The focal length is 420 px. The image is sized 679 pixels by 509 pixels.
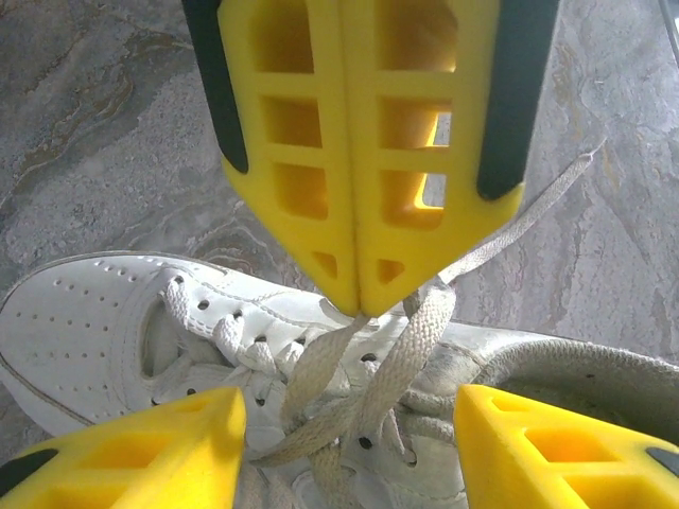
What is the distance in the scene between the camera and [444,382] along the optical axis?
0.111 metres

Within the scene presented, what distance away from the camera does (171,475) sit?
0.059 meters

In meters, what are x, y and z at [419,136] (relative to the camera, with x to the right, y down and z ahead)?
(0.012, -0.020, 0.069)

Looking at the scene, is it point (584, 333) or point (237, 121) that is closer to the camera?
point (237, 121)

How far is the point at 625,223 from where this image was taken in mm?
243

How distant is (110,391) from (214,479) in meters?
0.094

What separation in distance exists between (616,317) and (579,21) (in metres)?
0.210

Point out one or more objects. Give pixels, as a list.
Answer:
- laces (398, 366)

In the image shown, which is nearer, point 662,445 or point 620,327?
point 662,445

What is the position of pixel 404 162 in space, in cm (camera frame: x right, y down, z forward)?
(0.9, -1.4, 6.2)

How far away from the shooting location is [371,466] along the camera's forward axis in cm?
11.6

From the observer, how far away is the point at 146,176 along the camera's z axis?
0.238 metres

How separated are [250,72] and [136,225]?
0.634 ft

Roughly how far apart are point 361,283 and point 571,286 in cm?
19.6

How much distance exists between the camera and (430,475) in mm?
108

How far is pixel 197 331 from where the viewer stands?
0.136 m

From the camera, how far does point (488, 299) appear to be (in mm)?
225

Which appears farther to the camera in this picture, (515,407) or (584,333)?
(584,333)
